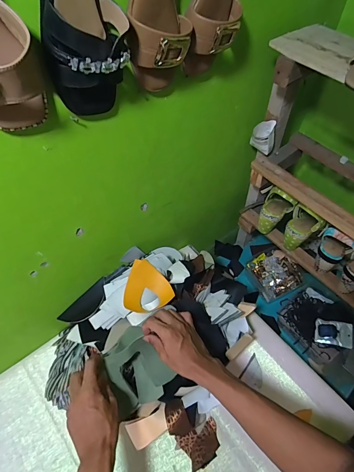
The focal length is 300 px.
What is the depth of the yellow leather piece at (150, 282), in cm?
66.6
